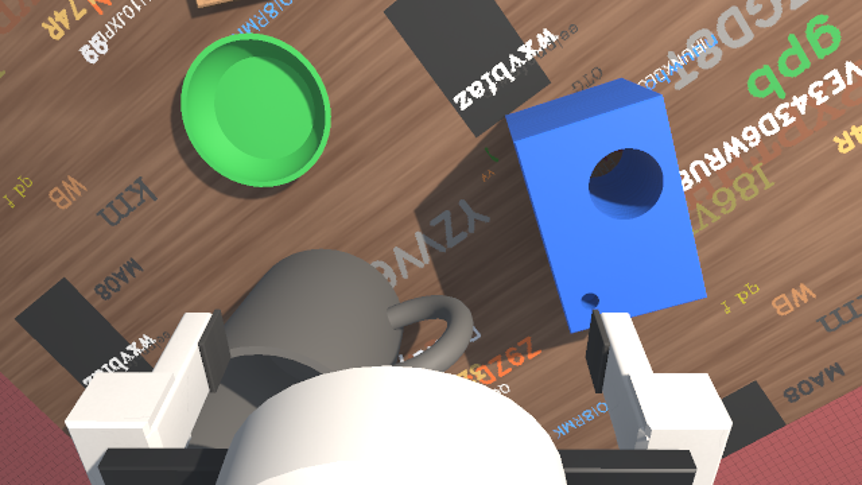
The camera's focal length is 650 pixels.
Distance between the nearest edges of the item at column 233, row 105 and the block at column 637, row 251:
7.0 centimetres
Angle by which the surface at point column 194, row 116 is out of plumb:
27°
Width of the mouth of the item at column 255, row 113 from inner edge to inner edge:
5.7 centimetres
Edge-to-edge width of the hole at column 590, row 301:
0.6 centimetres
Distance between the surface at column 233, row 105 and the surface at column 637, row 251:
17.2 centimetres
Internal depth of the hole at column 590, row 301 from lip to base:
0.7 centimetres
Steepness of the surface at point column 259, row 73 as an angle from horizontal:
0°
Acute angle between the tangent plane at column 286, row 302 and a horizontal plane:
90°
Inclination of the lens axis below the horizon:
70°
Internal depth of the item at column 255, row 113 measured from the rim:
1.1 centimetres
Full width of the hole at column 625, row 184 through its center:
2.4 centimetres
